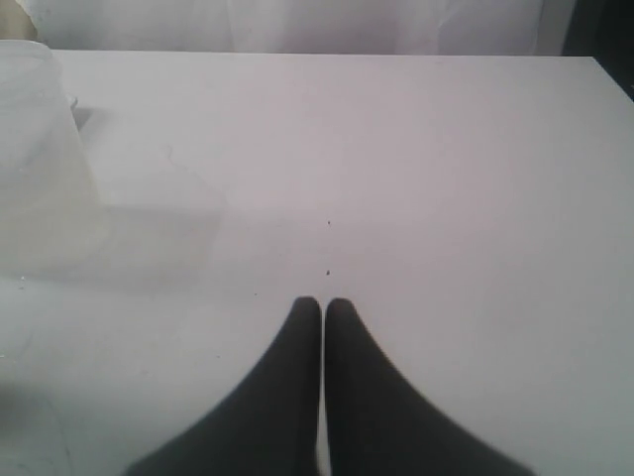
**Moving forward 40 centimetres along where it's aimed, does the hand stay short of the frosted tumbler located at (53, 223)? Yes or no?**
No

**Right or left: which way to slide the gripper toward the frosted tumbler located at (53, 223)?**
left

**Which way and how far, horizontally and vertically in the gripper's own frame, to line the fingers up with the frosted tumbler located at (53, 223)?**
Left by 17.1 centimetres, then down by 4.4 centimetres

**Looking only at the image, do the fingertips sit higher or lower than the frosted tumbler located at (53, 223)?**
Lower

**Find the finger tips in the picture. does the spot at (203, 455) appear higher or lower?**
Lower

